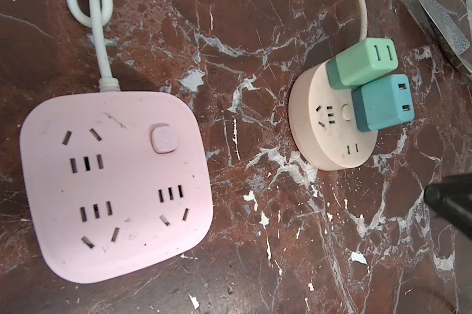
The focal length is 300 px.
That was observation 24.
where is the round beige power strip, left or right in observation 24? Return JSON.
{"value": "right"}

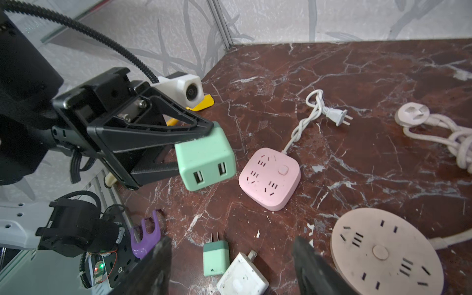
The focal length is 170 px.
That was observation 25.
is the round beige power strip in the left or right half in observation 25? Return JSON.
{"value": "right"}

